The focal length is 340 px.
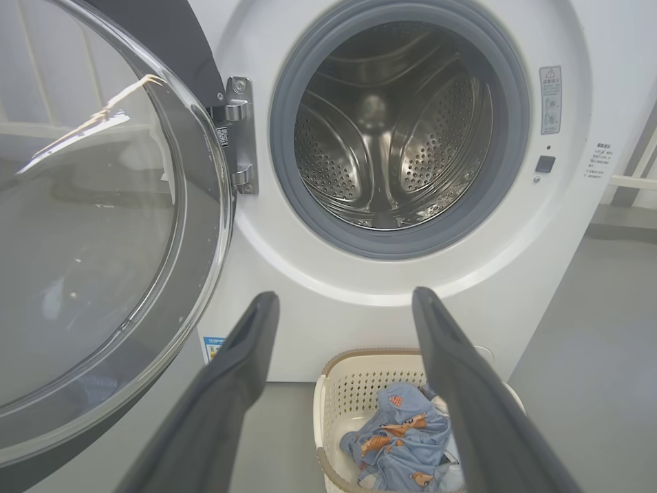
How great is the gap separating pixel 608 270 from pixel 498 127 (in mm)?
990

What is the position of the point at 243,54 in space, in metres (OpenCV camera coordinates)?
(-0.091, -0.205, 0.362)

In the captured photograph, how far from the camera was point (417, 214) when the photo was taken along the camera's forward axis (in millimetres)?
511

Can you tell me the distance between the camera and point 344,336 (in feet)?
1.88

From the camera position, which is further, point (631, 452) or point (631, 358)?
point (631, 358)

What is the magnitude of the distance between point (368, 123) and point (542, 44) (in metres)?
0.40

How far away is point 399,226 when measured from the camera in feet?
1.69

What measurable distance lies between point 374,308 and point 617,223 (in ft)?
4.11

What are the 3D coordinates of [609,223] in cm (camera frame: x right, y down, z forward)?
(108.9, -8.8, 122.0)

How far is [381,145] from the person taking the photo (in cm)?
71.6

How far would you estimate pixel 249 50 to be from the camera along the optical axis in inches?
14.19

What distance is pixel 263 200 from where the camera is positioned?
1.496 ft

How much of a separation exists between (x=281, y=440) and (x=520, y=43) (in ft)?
2.15

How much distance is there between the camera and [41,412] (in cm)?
27.4

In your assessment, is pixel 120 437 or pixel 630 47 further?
pixel 120 437

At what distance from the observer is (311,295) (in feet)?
1.72

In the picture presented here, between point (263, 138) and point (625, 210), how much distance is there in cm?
153.6

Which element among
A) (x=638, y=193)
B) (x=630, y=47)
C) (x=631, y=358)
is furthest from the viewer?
(x=638, y=193)

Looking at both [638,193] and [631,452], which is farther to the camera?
[638,193]

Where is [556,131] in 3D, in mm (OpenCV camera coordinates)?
(287, -145, 400)

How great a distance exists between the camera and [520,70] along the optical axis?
36.5cm

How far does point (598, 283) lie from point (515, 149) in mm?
868

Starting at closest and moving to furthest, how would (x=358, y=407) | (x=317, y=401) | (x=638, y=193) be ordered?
(x=317, y=401), (x=358, y=407), (x=638, y=193)
